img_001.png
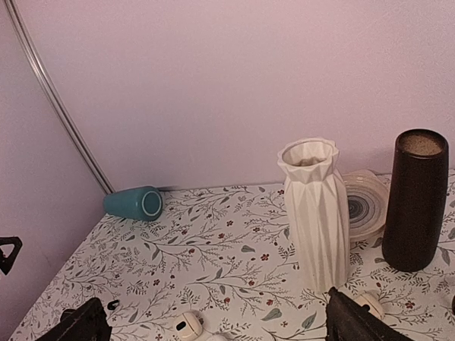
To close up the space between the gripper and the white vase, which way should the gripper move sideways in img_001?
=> right
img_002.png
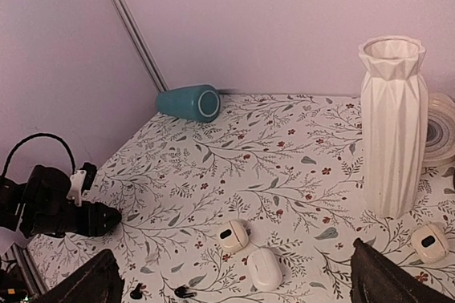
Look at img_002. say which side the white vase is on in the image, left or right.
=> right
